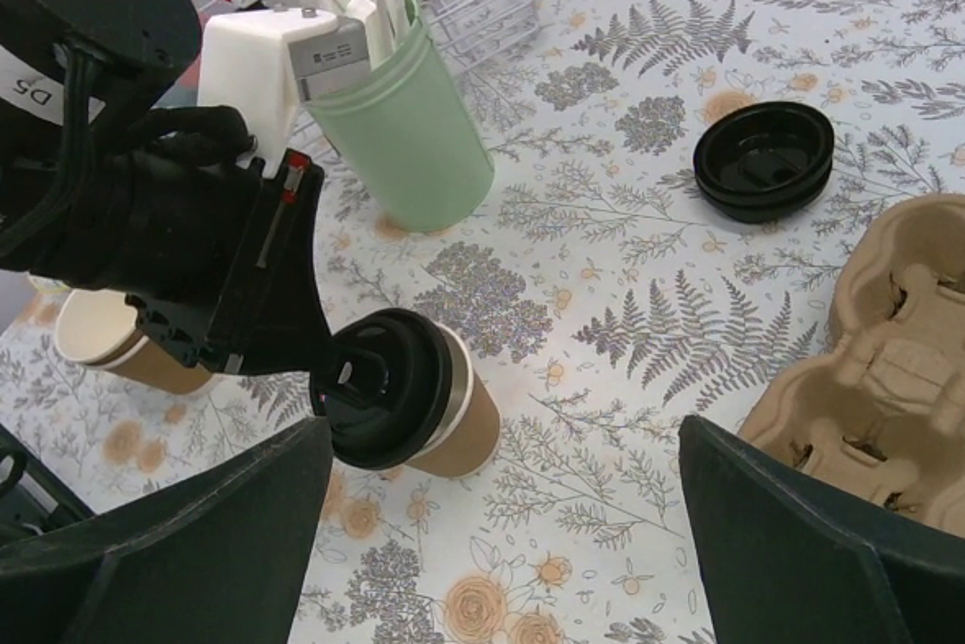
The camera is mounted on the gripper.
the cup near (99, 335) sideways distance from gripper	11.7 inches to the left
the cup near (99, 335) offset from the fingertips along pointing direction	8.8 inches
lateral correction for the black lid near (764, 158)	Right
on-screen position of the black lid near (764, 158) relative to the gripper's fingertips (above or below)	Above
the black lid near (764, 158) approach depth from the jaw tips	12.2 inches
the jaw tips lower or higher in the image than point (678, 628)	Higher
